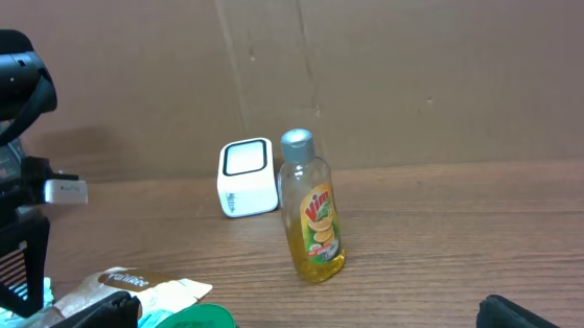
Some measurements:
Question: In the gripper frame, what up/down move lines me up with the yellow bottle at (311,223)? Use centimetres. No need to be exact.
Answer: down 10 centimetres

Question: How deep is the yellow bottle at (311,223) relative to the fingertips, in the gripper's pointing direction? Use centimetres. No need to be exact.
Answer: 22 centimetres

